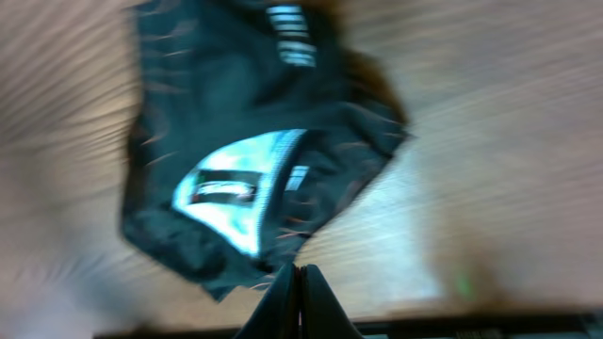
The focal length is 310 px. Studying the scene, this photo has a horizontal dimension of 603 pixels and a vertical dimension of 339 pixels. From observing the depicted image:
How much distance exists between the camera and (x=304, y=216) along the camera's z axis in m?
0.247

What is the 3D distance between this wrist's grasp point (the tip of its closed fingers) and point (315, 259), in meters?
0.242

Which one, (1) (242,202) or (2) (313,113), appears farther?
(1) (242,202)

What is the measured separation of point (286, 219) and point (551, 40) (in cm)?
20.6

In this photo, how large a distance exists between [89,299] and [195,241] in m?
0.316

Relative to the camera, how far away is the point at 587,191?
9.09 inches

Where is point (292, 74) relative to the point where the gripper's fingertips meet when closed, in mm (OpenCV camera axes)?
(-4, -92, 93)

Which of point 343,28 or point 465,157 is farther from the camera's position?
point 465,157

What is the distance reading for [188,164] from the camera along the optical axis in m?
0.233

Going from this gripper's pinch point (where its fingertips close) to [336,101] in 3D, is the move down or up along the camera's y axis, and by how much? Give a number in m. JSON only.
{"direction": "up", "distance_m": 0.078}

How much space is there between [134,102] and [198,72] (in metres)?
0.075

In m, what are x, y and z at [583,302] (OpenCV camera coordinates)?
(0.295, 0.139, 0.314)

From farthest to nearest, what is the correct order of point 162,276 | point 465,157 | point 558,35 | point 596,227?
point 162,276 → point 596,227 → point 465,157 → point 558,35

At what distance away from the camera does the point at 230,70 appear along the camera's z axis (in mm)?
188

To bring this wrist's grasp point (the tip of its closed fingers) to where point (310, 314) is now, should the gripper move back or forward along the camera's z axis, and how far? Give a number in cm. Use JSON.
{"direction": "back", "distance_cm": 3.2}

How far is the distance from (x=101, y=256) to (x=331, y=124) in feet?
1.154

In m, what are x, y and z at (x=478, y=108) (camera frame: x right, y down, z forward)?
(0.119, -0.040, 0.202)

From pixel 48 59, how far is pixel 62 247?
26.3 cm

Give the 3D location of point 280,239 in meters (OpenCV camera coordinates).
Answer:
(-0.016, 0.061, 0.263)

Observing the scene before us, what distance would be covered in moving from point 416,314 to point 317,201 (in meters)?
0.229

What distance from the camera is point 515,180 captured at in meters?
0.233

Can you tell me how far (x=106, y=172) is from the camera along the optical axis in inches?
11.21

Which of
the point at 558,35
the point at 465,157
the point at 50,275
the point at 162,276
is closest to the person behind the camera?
the point at 558,35

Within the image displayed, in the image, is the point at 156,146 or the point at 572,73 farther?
the point at 156,146

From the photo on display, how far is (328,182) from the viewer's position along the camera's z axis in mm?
228

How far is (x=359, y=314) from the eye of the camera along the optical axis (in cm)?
38.5

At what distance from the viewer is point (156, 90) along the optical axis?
20.8 cm
